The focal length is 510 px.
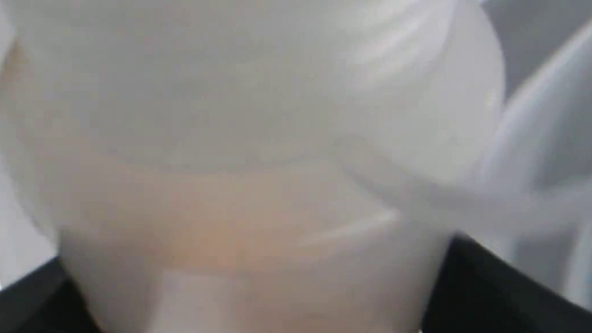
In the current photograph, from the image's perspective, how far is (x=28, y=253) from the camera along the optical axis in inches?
10.27

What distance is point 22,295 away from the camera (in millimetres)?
82

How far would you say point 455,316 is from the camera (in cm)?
9.9

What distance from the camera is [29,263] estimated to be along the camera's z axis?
10.27 inches
